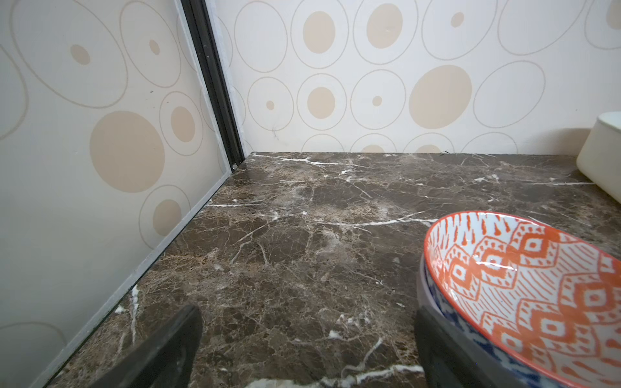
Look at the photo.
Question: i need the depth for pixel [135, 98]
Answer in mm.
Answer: roughly 308 millimetres

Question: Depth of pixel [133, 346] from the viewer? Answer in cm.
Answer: roughly 19.7 centimetres

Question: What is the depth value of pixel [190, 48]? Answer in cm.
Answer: roughly 40.3 centimetres

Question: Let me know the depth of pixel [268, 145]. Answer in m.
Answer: roughly 0.518 metres

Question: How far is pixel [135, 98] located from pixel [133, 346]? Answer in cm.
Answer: roughly 29.2 centimetres

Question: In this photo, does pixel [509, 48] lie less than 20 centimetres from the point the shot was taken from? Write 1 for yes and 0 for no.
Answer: 0

